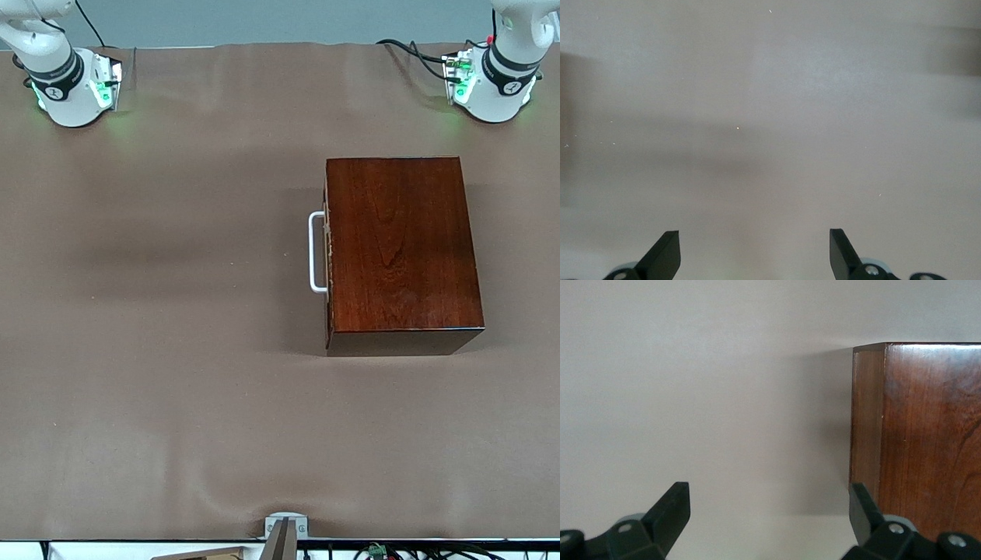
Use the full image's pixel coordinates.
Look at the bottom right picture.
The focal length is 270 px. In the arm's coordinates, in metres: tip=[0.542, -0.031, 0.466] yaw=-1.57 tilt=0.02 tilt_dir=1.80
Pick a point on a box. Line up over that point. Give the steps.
Box: at (939, 447)
Going straight down, the gripper lands at: (786, 402)
Gap right in the image ≈ 0.245 m
Gap up in the image ≈ -0.049 m
Image right, in the arm's axes = (cos(yaw), sin(yaw)) = (cos(-1.57), sin(-1.57)) = (0.001, -1.000)
Image up, in the arm's axes = (-sin(yaw), cos(yaw)) = (1.000, 0.001)
Move = gap right * image right + gap up * image up = 0.245 * (0.001, -1.000) + (-0.049) * (1.000, 0.001) = (-0.049, -0.245) m
Goal = tip + move = (0.542, -0.031) + (-0.049, -0.245) = (0.493, -0.276) m
Distance to move = sqrt((-0.049)^2 + (-0.245)^2) = 0.250 m
Lined up to begin with (within 0.02 m)? 0.250 >= 0.02, so no
